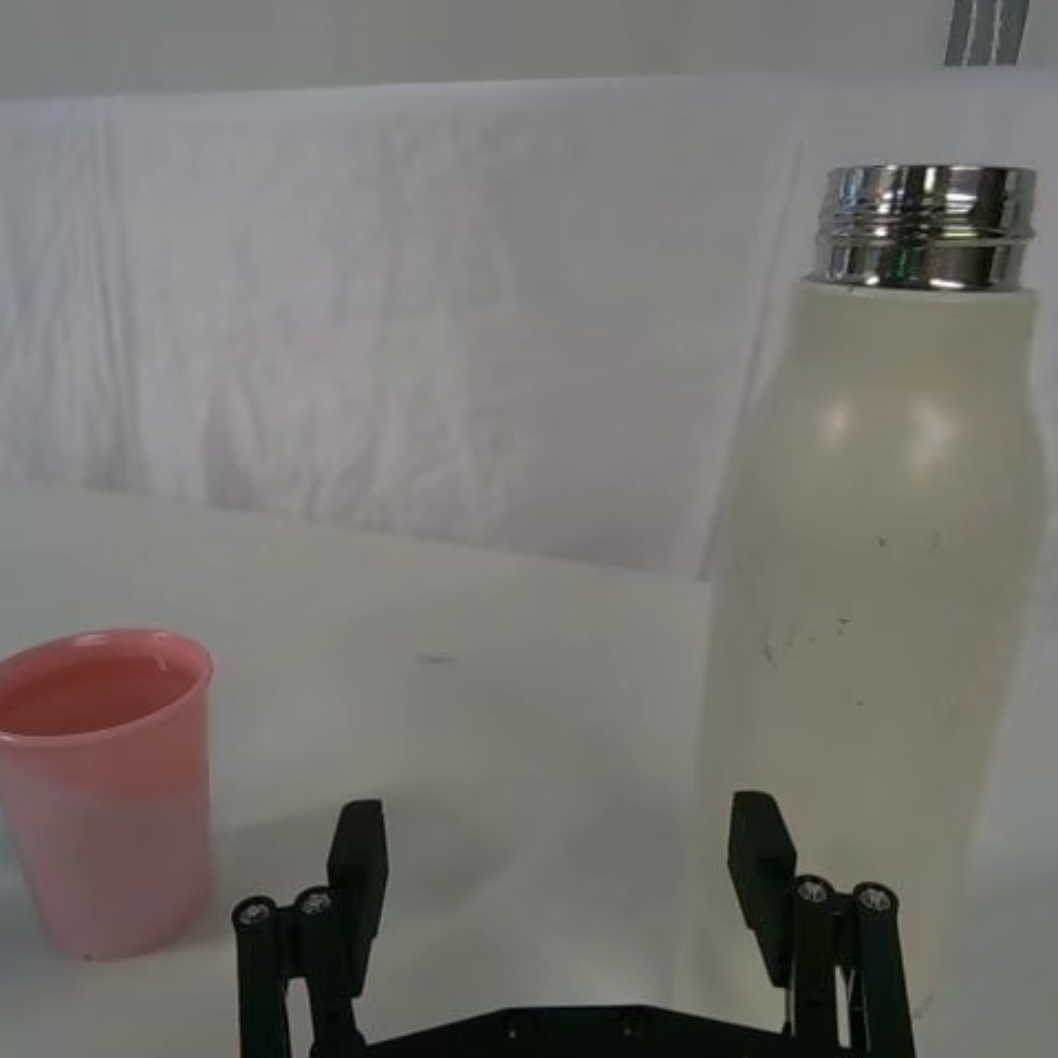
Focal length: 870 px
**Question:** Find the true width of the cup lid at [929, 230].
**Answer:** Just about 0.023 metres.

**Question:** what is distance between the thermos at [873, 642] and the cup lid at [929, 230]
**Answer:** That's roughly 0.081 metres.

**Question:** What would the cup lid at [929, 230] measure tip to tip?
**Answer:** 0.039 metres.

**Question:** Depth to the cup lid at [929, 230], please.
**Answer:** Close to 0.164 metres.

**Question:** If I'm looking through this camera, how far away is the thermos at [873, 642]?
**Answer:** 0.175 metres or so.

